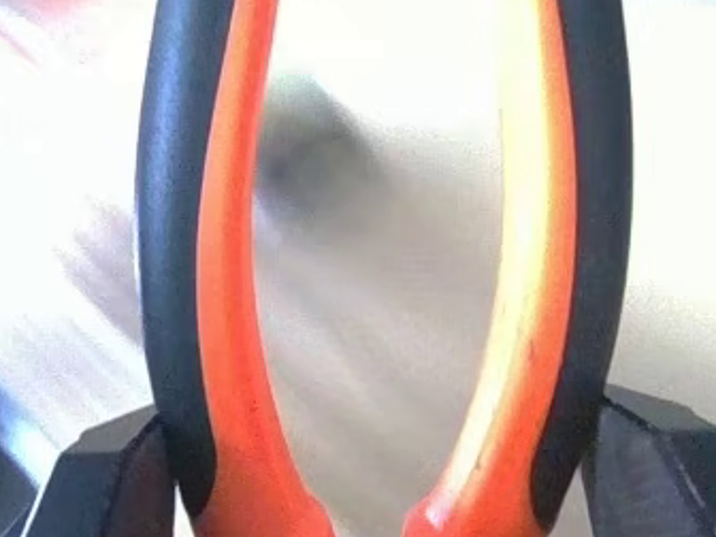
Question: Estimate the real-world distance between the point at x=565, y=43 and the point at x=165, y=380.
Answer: about 5.2 cm

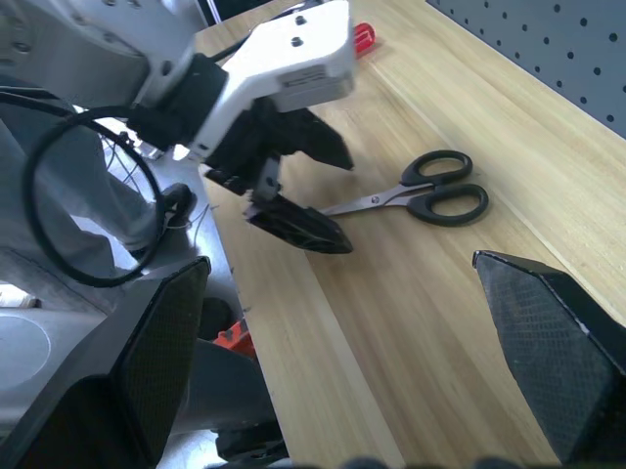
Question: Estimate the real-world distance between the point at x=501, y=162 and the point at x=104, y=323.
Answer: about 28.2 cm

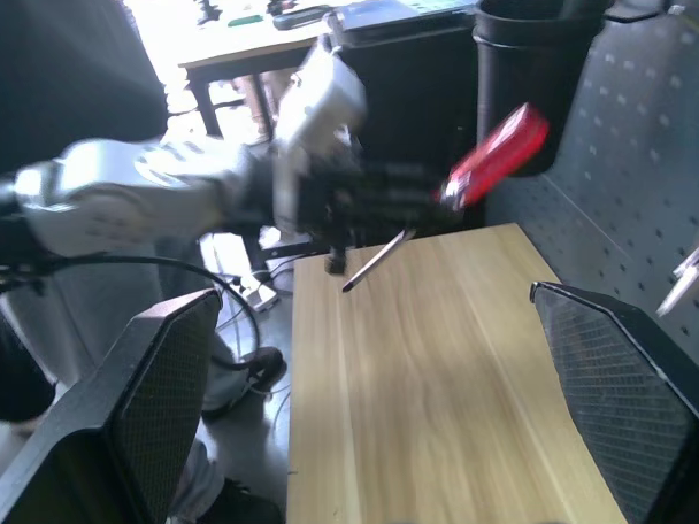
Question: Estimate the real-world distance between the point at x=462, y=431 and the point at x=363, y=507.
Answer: about 9.5 cm

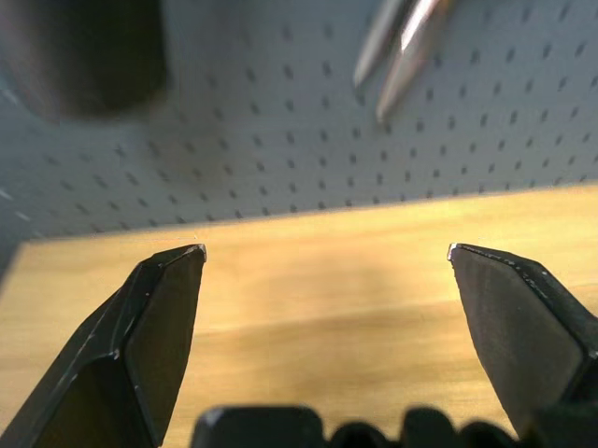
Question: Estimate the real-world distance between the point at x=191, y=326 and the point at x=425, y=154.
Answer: about 24.6 cm

